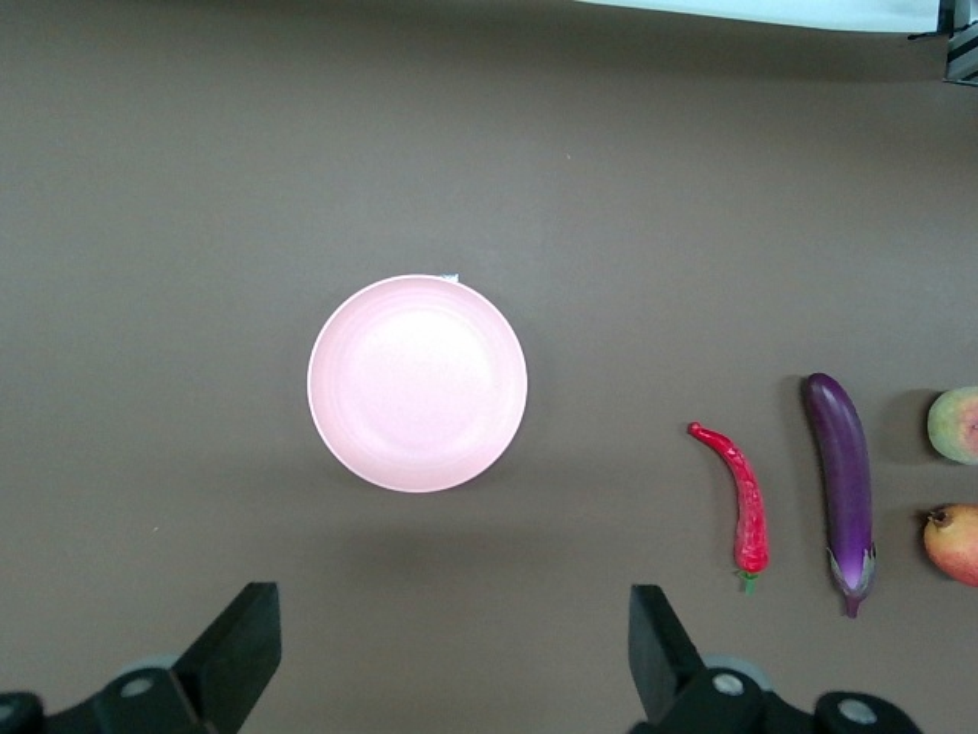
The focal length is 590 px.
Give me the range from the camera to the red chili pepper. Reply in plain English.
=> I'd estimate 0.580m.
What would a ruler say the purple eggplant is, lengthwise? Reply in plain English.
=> About 0.229m, I think.
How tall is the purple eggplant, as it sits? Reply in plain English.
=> Its top is 0.035m up.
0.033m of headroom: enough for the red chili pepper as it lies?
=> Yes
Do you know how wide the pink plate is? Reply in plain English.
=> Maybe 0.198m.
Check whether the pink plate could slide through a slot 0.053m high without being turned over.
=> Yes
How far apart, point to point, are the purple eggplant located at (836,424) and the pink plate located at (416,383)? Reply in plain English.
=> Somewhere around 0.406m.
